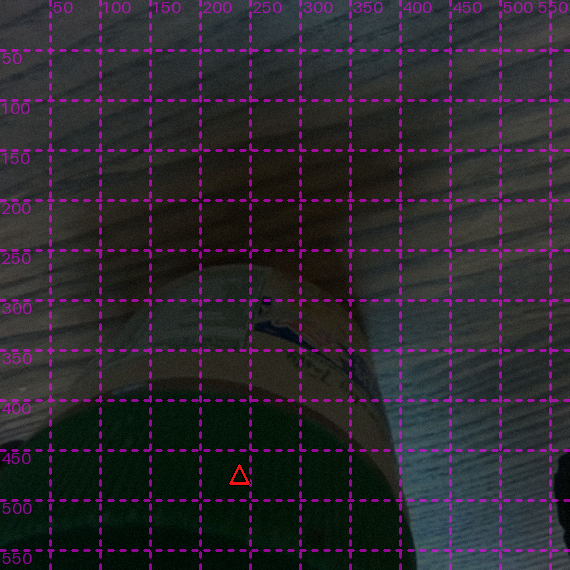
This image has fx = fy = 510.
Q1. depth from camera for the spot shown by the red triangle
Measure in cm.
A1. 6.1 cm

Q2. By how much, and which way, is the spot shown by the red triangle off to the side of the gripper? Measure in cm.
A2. 0.8 cm left

